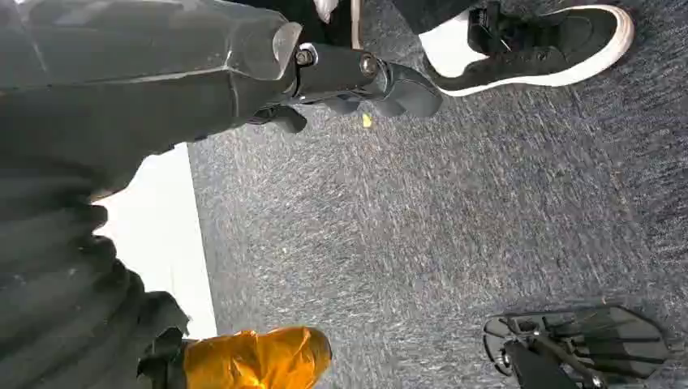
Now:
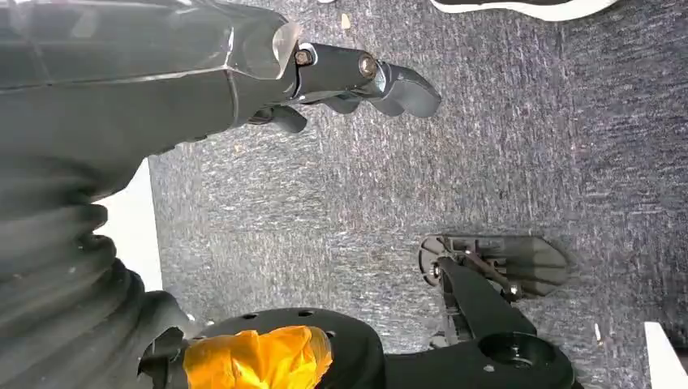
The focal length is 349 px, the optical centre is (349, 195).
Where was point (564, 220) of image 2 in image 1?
[640, 283]
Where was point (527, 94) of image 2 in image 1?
[557, 156]
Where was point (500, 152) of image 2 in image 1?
[545, 218]
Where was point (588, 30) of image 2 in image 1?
[601, 86]
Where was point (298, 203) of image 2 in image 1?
[350, 298]
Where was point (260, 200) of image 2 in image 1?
[312, 299]
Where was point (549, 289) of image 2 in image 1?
[650, 369]
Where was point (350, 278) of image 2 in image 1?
[415, 374]
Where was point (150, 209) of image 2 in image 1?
[212, 319]
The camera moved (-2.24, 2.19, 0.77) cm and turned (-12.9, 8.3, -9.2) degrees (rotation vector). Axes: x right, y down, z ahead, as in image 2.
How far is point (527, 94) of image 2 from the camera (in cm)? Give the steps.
Match in image 1: (557, 156)
Lens distortion: small
With the camera's turn undone = (557, 156) rotated by (12.9, -8.3, 9.2) degrees = (510, 109)
Disparity in x = 510 - 527 = -17 px
Pixels from centre = 510 - 349 = 161 px
Depth = (focal length × move right - pixels from centre × move ahead) / disparity = (349 × (-2.24) - 161 × 0.77) / (-17) = (-781.76 - 123.97) / (-17) = -905.73 / (-17) = 53.3 cm
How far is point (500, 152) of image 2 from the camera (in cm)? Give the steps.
Match in image 1: (545, 218)
Lens distortion: small
With the camera's turn undone = (545, 218) rotated by (12.9, -8.3, 9.2) degrees = (484, 166)
Disparity in x = 484 - 500 = -16 px
Pixels from centre = 484 - 349 = 135 px
Depth = (focal length × move right - pixels from centre × move ahead) / disparity = (349 × (-2.24) - 135 × 0.77) / (-16) = (-781.76 - 103.95) / (-16) = -885.71 / (-16) = 55.4 cm
